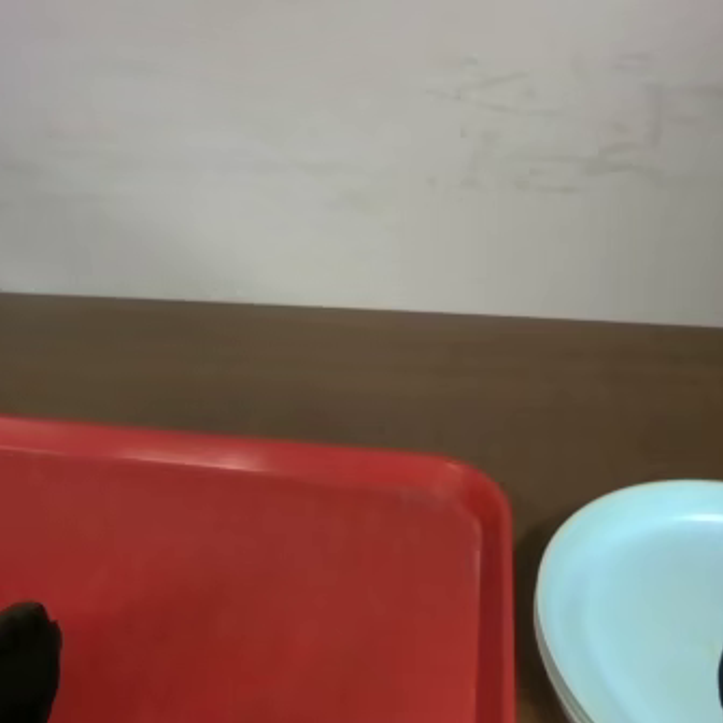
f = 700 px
Would moving the gripper 4 inches in its pointing direction leave it still before the red tray at (270, 577)? Write 1 for yes and 0 for no. 1
so is the red tray at (270, 577) left of the tool tip or what
Write 1 for yes and 0 for no. 1
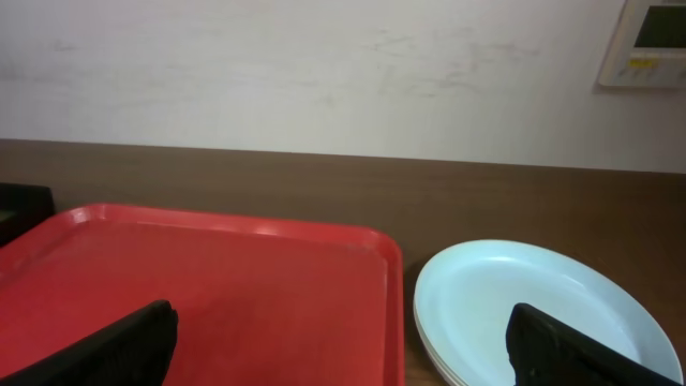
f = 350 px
Would moving the gripper 20 inches in its pointing direction leave it still before the red tray at (282, 288)? Write 1 for yes and 0 for no. 0
so is the red tray at (282, 288) left of the tool tip or what
Write 1 for yes and 0 for no. 1
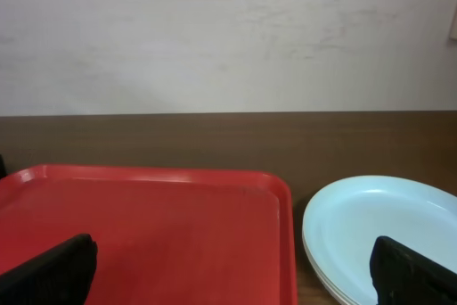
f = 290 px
Would moving the gripper 20 inches in its pointing direction leave it still before the red tray at (190, 227)? Write 1 for yes and 0 for no. 0
so is the red tray at (190, 227) left of the tool tip or what
Write 1 for yes and 0 for no. 1
